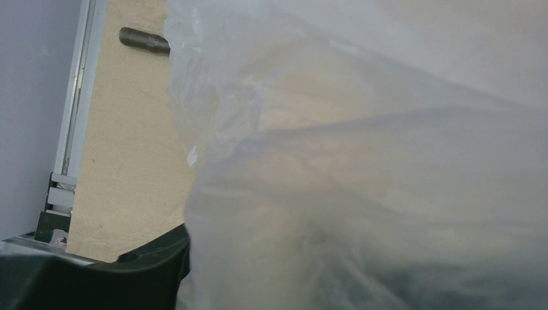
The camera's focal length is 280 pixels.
what is distance of the point at <207, 59> to the camera
Answer in millimetres.
=> Close to 317 mm.
How far is the point at <225, 90> located from the point at <167, 148>? Answer in millimetres.
=> My estimate is 94 mm.
The point at <319, 40> to the point at <53, 98>, how far? Answer in millimetres.
=> About 345 mm, straight-line.
Please report the distance between the lens and the point at <319, 40>. Answer in millimetres.
=> Around 307 mm.
Can you tell how far the point at <225, 90> is from the camera? Answer in millimetres.
=> It's 312 mm away.
Camera distance of the point at <108, 199>? Answer in millimetres.
=> It's roughly 327 mm from the lens.
what is distance of the point at <167, 148> to the camera
Answer in millimetres.
=> Roughly 319 mm.
At what distance from the camera does the point at <53, 98> appear? Answer in millimetres.
=> Somewhere near 355 mm.
